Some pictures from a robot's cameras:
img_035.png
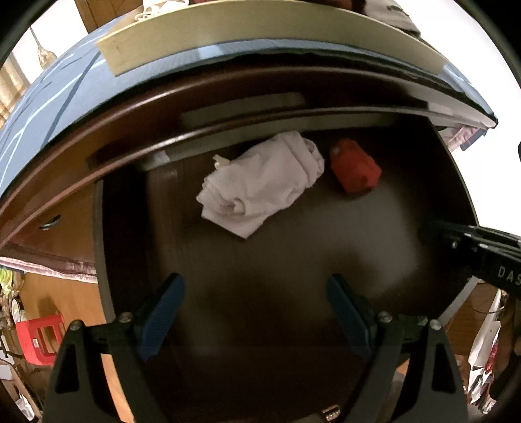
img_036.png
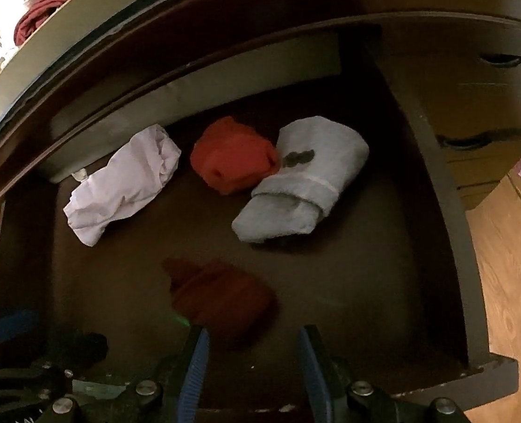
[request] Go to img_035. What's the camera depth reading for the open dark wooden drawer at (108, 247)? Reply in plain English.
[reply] I'd estimate 0.123 meters.
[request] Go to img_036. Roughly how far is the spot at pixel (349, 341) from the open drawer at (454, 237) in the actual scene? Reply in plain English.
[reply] The distance is about 0.100 meters.
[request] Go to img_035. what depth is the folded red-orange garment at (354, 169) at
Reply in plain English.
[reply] Looks like 0.196 meters.
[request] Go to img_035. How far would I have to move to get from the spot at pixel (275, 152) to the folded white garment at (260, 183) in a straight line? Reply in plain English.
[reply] Estimated: 0.042 meters.
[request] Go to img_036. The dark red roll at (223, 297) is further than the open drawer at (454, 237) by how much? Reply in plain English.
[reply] By about 0.068 meters.
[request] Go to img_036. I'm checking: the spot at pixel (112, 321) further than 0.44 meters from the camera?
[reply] No
